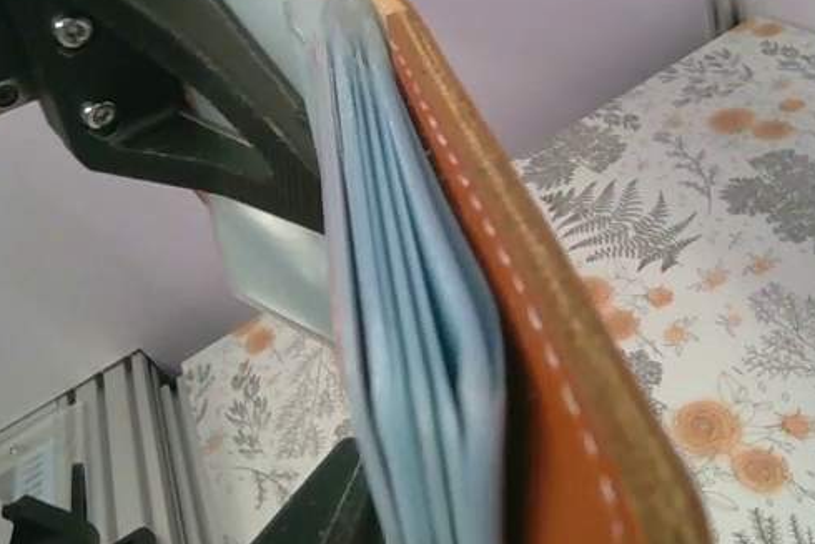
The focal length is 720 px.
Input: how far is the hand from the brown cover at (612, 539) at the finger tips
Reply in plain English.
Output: Distance from the fingertips to the brown cover at (612, 539): 1.9 in.
